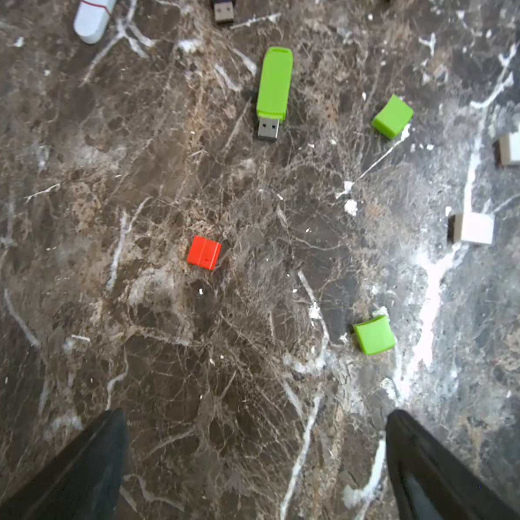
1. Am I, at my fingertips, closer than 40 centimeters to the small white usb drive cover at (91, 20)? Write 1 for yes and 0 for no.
1
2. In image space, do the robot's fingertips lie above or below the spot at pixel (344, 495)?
above
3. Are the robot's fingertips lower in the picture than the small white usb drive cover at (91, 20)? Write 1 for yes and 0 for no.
1
